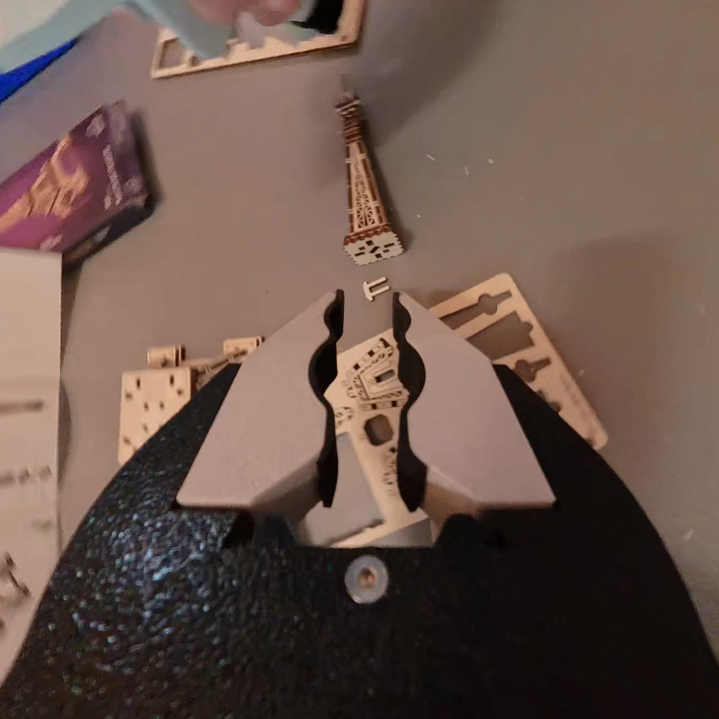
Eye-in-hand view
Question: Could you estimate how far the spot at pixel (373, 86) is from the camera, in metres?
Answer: Approximately 0.208 meters

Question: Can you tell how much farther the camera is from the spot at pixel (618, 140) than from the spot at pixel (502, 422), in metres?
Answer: Approximately 0.084 meters

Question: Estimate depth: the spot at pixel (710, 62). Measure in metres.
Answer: Approximately 0.153 meters

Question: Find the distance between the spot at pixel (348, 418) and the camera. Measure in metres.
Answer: Approximately 0.191 meters

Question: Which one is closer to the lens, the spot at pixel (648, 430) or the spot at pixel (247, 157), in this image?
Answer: The spot at pixel (648, 430)

